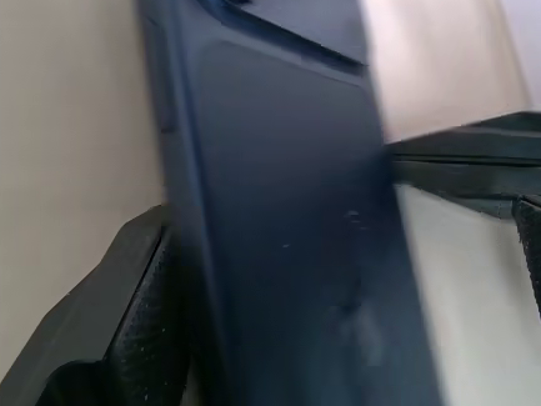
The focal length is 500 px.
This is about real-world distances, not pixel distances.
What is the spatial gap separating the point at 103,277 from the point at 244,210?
0.025m

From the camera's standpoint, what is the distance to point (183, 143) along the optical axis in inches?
3.21

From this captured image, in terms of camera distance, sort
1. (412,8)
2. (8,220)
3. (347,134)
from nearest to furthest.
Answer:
(8,220), (347,134), (412,8)

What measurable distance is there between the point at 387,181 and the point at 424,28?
0.246ft

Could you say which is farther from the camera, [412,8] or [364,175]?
[412,8]

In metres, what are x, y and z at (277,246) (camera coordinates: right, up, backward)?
(0.002, -0.008, -0.090)

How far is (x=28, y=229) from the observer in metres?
0.080

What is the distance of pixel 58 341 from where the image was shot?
6.6cm

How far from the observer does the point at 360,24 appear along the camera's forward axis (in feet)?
0.443

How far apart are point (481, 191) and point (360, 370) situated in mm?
58

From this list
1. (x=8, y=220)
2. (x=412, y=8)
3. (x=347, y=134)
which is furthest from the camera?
(x=412, y=8)

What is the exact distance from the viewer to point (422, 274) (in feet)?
0.447

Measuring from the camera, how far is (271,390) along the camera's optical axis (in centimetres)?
8.2

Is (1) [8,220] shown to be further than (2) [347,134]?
No

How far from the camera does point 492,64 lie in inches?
7.61

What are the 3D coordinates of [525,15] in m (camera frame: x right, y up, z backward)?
(0.114, 0.084, -0.204)

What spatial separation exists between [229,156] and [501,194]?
80 mm

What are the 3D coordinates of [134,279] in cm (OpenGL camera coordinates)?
(-1.9, -1.1, -7.4)

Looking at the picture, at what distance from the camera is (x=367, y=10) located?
0.491 feet

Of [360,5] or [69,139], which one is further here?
[360,5]

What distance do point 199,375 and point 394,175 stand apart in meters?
0.073

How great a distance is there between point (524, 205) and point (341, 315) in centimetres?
4.3

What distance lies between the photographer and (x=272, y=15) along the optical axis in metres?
0.106
